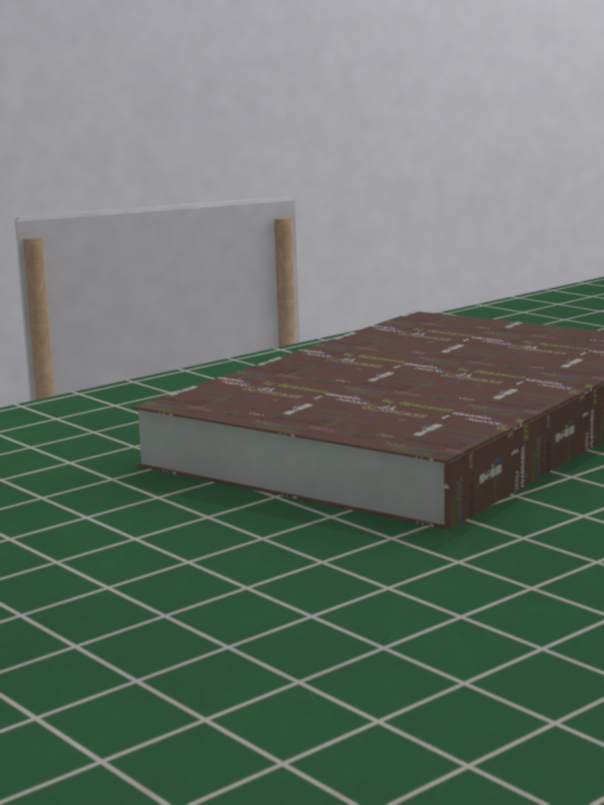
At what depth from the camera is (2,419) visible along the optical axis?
780mm

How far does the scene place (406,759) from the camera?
0.414 metres

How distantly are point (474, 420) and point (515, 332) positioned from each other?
179 millimetres

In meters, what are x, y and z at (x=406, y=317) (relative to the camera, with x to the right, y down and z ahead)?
(0.061, -0.049, 0.857)

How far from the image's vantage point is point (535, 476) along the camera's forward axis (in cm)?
65.1

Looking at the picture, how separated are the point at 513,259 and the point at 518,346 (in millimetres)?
2401

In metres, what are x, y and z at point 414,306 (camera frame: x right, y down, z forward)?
(0.236, -0.200, 3.088)

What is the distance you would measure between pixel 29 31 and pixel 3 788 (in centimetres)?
246.3

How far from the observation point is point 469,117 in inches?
119.20

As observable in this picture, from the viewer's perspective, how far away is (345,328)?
3.048 metres

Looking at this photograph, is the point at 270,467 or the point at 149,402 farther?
the point at 149,402

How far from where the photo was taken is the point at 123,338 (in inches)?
86.57

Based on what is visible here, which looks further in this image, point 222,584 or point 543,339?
point 543,339

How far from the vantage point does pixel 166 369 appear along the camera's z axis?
223.2 cm

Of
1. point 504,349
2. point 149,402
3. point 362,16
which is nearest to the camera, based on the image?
point 149,402

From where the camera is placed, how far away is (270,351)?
91.3 centimetres

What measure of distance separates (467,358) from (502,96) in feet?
7.841
